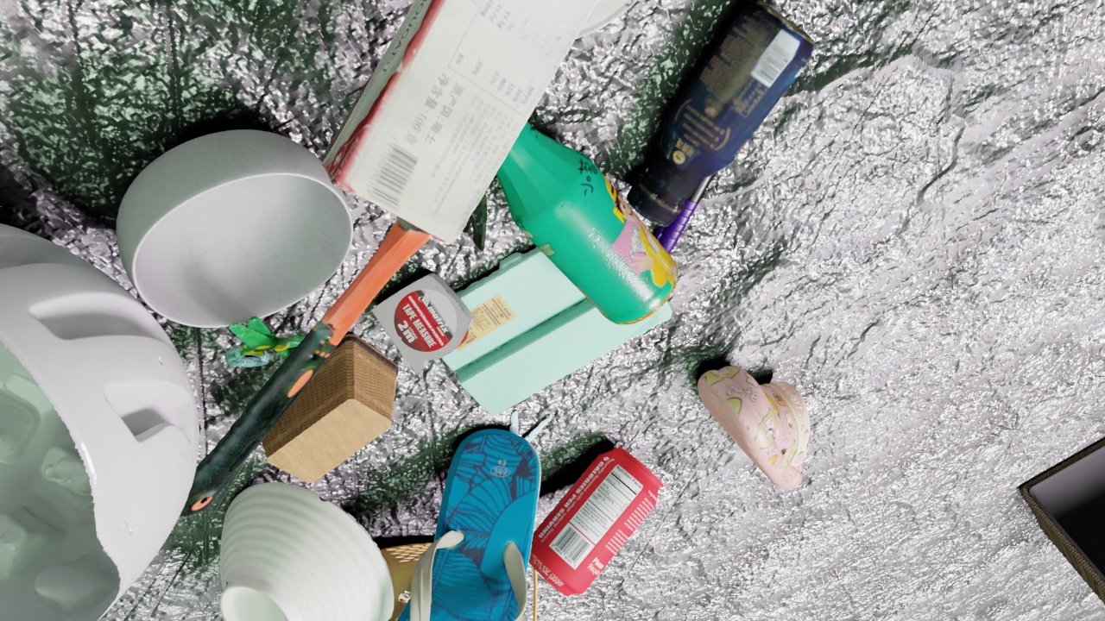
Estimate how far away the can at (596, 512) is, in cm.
78.3
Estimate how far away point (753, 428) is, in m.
0.748
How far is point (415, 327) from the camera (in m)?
0.591
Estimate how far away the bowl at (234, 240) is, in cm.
48.6
